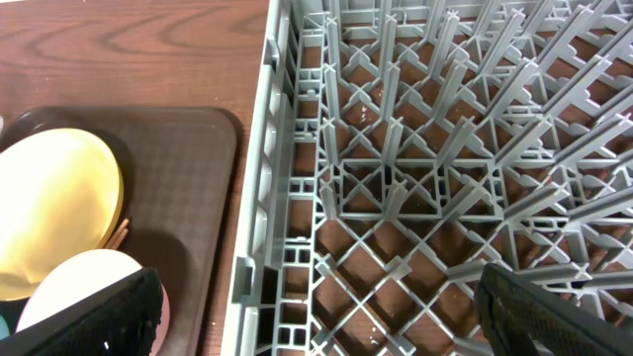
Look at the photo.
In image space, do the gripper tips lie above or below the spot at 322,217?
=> Below.
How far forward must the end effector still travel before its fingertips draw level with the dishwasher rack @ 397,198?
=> Roughly 0.144 m.
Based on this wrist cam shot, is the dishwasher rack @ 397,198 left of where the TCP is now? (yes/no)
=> No.
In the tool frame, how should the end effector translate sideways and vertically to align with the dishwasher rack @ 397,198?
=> Right 0.063 m / down 0.045 m.
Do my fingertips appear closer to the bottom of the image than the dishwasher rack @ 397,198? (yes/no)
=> Yes.
